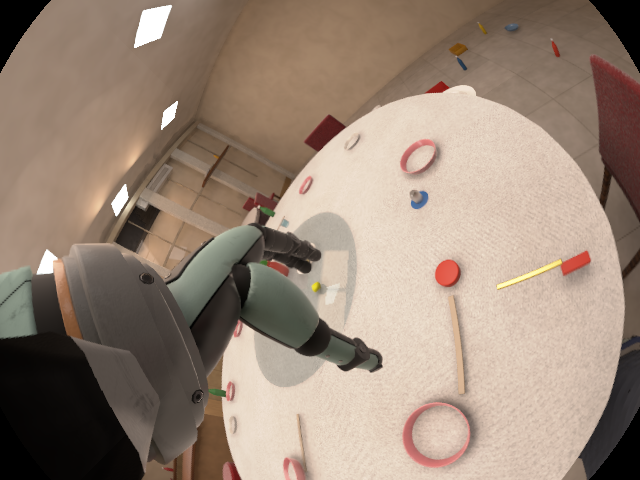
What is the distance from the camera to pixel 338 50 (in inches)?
115.73

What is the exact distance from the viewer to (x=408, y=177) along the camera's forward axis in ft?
2.511

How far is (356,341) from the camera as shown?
0.102m

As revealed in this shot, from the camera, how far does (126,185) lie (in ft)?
8.648

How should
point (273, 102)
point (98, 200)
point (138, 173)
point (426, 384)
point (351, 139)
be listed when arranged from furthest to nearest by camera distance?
point (273, 102) → point (138, 173) → point (98, 200) → point (351, 139) → point (426, 384)

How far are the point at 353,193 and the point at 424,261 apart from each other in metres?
0.584

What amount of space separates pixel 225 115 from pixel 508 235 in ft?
18.559

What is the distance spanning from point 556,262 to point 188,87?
494.4 cm

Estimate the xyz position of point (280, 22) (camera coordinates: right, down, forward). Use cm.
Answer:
(-71.7, -394.8, 248.3)

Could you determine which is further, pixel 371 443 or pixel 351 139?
pixel 351 139

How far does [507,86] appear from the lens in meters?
1.138

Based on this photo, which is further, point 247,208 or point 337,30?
point 247,208

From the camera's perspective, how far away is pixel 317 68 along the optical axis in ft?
10.854

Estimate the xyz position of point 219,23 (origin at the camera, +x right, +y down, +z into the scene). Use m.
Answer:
(-1.671, -3.601, 2.032)

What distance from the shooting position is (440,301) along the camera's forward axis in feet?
1.567

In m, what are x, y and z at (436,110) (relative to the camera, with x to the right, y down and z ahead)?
(0.519, -0.577, 0.751)

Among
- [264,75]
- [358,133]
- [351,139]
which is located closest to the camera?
[358,133]

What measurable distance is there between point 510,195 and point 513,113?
0.323 m

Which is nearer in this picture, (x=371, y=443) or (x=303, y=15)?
(x=371, y=443)

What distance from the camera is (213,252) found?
0.074 metres

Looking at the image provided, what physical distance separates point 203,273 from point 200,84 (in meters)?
5.281

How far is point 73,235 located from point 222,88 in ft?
13.528

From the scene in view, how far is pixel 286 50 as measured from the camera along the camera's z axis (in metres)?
3.000
